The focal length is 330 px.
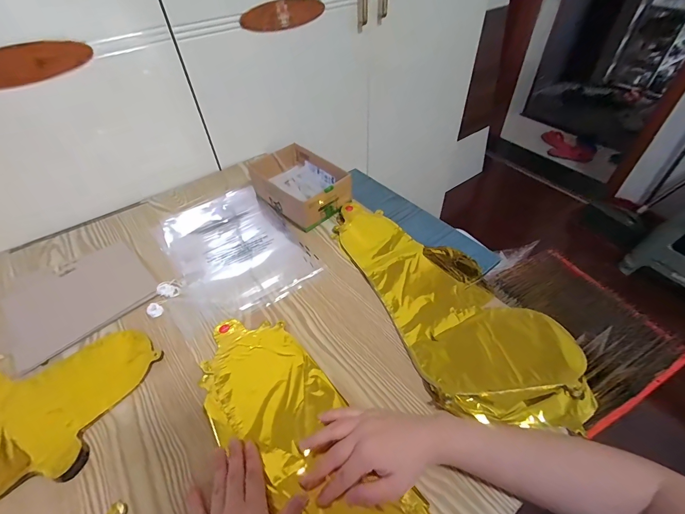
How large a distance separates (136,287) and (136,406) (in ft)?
0.69

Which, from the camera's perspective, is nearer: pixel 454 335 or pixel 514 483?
pixel 514 483

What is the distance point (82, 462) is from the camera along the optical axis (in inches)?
14.52

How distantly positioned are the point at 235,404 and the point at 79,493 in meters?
0.18

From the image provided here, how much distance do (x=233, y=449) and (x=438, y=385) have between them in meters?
0.25

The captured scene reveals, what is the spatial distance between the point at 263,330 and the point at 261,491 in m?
0.20

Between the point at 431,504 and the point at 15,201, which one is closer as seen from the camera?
the point at 431,504

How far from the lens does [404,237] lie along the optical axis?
1.909 feet

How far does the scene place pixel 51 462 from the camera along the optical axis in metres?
0.36

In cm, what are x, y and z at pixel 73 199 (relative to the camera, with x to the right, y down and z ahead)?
(-53.2, -11.4, 65.1)

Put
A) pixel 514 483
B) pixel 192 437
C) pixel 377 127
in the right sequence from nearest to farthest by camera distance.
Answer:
1. pixel 514 483
2. pixel 192 437
3. pixel 377 127

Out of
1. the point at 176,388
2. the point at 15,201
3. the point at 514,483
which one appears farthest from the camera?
the point at 15,201

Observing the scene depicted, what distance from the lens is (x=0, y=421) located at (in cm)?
40.4

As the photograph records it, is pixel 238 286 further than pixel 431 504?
Yes

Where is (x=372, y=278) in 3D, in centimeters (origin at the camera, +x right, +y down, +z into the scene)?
(4.8, 3.5, 52.9)

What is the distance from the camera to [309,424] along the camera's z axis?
1.275 feet

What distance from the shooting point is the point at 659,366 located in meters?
0.71

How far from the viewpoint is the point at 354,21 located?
824 mm

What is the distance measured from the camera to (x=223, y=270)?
0.56m

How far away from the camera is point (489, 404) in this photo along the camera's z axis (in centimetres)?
39.9

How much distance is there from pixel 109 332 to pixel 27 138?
375mm

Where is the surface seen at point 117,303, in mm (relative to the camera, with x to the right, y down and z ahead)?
(-364, 75, 533)

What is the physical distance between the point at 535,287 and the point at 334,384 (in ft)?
2.15
